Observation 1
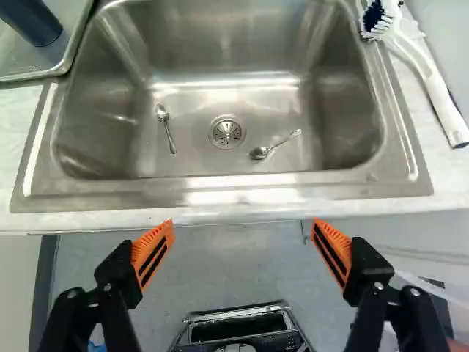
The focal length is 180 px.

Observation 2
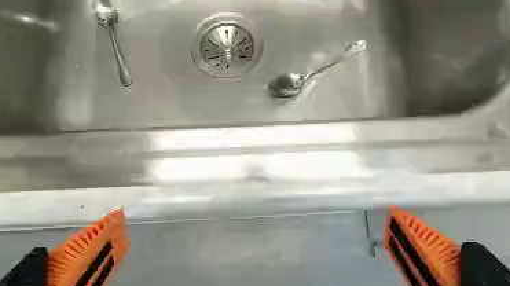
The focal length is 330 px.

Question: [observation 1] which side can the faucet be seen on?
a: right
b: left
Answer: b

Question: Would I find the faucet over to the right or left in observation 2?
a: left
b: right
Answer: a

